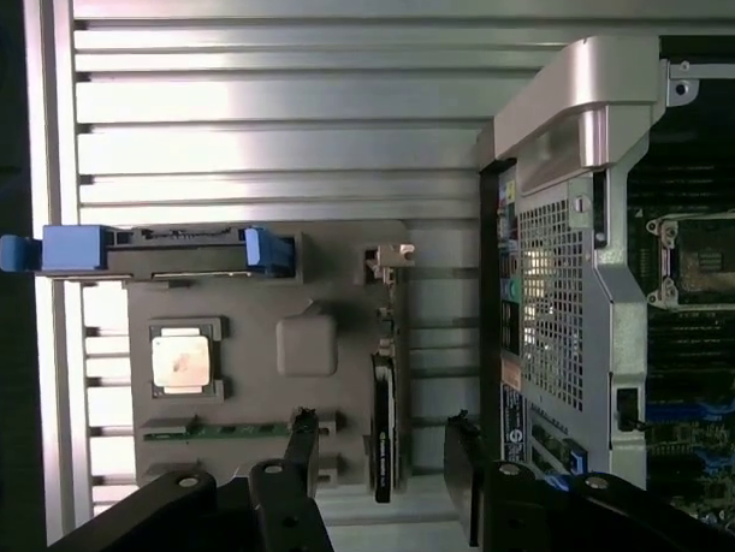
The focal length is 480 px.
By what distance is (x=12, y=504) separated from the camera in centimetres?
119.0

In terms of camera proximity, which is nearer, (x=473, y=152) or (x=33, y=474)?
(x=473, y=152)

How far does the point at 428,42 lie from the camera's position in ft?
1.236

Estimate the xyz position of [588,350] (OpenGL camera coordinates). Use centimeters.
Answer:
(10.9, -3.7, -23.4)

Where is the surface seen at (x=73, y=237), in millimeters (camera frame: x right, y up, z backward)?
(-133, 17, -211)

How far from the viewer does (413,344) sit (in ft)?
1.247

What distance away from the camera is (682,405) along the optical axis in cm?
36.7

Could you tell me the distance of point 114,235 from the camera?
0.217m

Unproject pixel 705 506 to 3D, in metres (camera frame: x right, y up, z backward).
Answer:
(0.268, -0.183, -0.371)

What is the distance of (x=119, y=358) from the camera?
369 mm

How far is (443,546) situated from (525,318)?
206 millimetres

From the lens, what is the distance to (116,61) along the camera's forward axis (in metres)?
0.370

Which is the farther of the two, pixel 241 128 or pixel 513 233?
pixel 241 128

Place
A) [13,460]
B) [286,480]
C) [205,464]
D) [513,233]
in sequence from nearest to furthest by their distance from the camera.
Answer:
[286,480], [513,233], [205,464], [13,460]

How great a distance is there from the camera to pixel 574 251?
0.249m

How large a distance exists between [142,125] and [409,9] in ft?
0.756

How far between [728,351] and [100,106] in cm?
52.9

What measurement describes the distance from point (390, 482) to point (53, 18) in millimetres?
433

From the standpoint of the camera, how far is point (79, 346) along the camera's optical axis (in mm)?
368

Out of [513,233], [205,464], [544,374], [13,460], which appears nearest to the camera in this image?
[544,374]

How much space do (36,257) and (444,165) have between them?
281 mm

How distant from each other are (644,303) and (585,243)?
4.0 centimetres

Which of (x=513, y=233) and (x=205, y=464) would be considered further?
(x=205, y=464)
